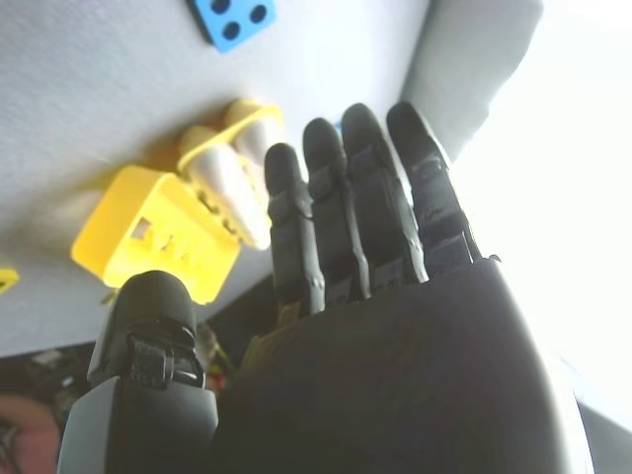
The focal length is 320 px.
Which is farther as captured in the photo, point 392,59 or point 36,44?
point 392,59

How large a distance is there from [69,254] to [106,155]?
105 millimetres

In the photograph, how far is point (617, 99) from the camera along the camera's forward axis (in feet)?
1.280

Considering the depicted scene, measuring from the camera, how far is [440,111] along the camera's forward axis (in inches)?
18.97

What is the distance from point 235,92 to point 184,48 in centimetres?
5.7

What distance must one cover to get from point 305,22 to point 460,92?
0.889 ft

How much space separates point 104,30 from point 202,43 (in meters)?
0.058

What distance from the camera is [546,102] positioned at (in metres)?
0.429

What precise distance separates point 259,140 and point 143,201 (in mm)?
94

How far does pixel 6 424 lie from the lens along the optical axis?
61.8cm

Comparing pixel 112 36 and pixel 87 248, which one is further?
pixel 87 248

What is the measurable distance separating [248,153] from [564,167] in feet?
1.547

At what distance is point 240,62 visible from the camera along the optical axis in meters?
0.237

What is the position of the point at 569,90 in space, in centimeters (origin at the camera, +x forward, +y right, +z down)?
(40.7, 29.3, -20.6)

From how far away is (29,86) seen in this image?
6.14 inches

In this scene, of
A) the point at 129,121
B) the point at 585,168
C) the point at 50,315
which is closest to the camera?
the point at 129,121

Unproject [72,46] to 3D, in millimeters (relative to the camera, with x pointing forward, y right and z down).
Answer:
(157, -132, -102)

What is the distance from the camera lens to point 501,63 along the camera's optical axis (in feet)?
1.260

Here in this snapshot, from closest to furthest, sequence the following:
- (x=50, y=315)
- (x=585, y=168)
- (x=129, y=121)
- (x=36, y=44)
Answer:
(x=36, y=44), (x=129, y=121), (x=50, y=315), (x=585, y=168)

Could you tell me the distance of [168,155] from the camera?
254 millimetres

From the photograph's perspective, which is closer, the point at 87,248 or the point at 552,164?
the point at 87,248

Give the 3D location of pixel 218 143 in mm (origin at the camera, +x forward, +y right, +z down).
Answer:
(244, -90, -82)

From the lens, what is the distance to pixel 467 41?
387 millimetres
